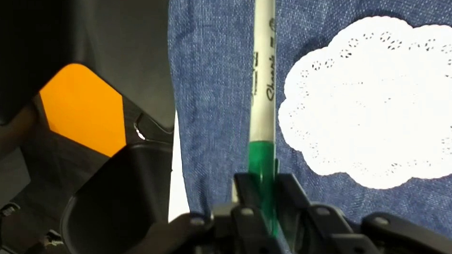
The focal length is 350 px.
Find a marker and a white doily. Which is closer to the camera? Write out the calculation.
Marker: pixel (263, 168), depth: about 16.4 cm
White doily: pixel (390, 104), depth: about 44.4 cm
Comparison: 16.4 < 44.4
Closer: marker
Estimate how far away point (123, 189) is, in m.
1.161
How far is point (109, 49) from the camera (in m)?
0.967
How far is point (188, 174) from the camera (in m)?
0.673
